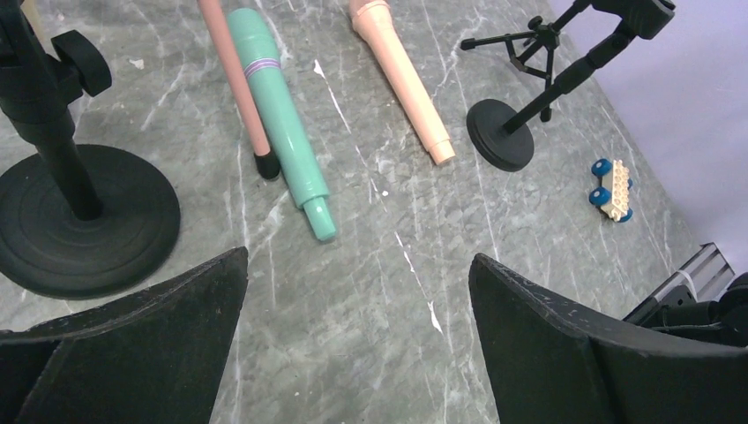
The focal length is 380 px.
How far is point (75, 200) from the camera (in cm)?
23.6
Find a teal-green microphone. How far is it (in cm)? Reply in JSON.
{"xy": [253, 39], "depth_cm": 35.3}
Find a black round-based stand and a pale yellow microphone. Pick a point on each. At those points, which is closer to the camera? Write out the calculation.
Black round-based stand: pixel (504, 149), depth: about 50.3 cm
Pale yellow microphone: pixel (370, 31), depth: about 45.4 cm
Comparison: 45.4 < 50.3
Closer to the camera: pale yellow microphone
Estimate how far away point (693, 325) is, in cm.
47.7
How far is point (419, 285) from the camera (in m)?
0.382
